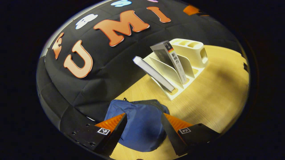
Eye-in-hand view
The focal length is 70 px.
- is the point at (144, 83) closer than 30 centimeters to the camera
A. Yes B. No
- B.
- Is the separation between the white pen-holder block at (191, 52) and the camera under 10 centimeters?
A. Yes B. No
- B.
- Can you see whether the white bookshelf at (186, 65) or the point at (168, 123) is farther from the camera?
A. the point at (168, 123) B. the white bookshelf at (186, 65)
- B.
